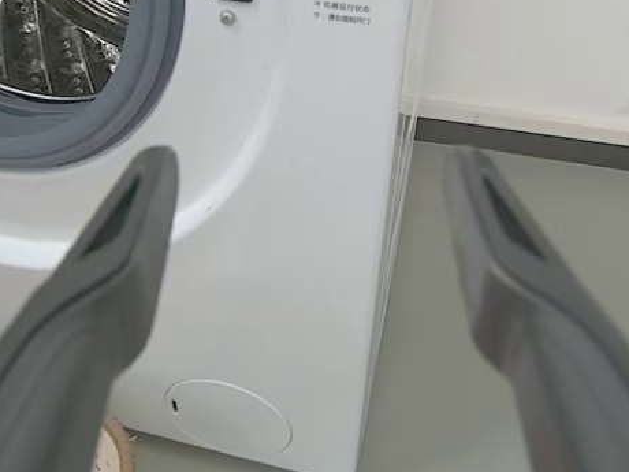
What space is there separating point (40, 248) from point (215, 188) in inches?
7.04

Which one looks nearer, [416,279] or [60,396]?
[60,396]

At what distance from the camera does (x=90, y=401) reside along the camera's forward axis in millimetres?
76

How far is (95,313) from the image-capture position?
0.08m

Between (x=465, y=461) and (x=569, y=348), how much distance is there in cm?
64.2

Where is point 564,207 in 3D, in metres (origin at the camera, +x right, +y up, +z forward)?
(0.349, 0.044, 0.956)

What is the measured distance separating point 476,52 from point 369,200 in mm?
625

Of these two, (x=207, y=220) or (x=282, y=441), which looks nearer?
(x=207, y=220)

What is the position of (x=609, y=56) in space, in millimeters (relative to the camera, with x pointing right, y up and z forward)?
(405, 247, 906)

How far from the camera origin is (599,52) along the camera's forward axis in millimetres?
907

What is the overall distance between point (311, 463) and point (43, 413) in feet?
1.93

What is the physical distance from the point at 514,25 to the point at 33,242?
691 millimetres

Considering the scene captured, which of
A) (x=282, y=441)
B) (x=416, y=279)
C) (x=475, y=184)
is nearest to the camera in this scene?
(x=475, y=184)

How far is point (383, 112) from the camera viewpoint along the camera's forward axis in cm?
36.5

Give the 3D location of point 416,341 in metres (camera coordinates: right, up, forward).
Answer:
(0.113, -0.113, 0.786)

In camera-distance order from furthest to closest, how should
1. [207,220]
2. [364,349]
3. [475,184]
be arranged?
[364,349], [207,220], [475,184]

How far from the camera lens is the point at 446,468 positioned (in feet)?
2.22

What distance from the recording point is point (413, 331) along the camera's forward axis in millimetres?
794

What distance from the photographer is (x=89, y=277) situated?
3.23 inches

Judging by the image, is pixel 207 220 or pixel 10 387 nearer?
pixel 10 387

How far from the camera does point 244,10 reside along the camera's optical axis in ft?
1.19

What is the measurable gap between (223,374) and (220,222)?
0.17 meters

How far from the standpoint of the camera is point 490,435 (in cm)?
70.3
